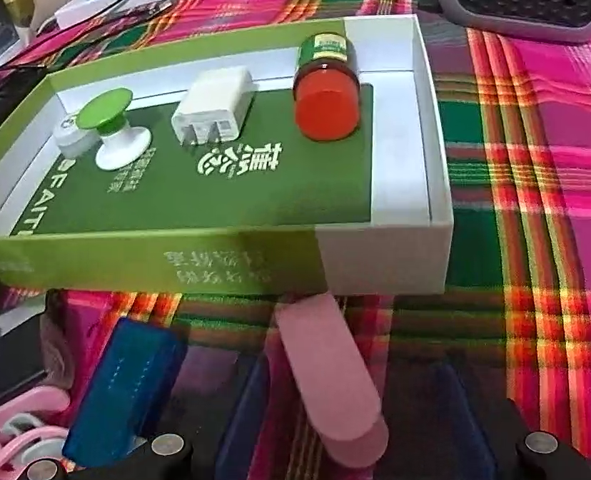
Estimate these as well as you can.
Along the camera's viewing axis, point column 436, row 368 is 4.8 inches out.
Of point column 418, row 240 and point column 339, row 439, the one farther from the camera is point column 418, row 240.
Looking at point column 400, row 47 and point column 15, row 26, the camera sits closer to point column 400, row 47.
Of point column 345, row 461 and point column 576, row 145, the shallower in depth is point column 345, row 461.
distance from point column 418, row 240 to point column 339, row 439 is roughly 2.2 inches
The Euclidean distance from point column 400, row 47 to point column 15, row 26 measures 21.9 inches.
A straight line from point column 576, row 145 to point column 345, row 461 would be 6.6 inches long.
